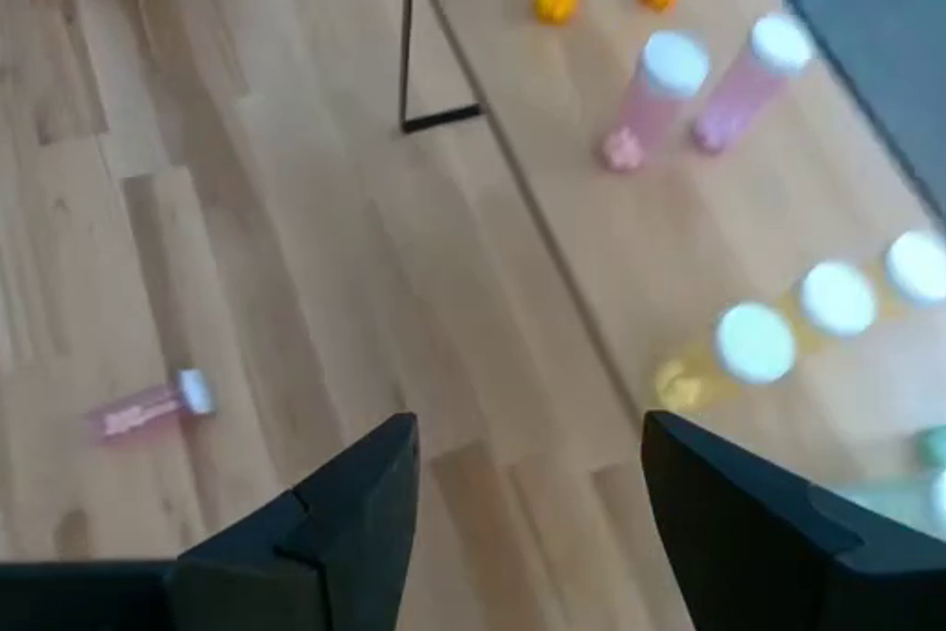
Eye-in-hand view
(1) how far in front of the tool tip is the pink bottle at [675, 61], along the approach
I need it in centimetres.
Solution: 16.0
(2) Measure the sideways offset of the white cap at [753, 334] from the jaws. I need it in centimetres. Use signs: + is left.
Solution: -7.6
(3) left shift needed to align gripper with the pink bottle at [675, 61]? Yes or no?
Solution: No.
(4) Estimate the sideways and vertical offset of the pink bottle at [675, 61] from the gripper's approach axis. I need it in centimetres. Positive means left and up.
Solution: [-6.5, 7.3]
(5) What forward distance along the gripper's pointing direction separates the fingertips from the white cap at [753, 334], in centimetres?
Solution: 8.4
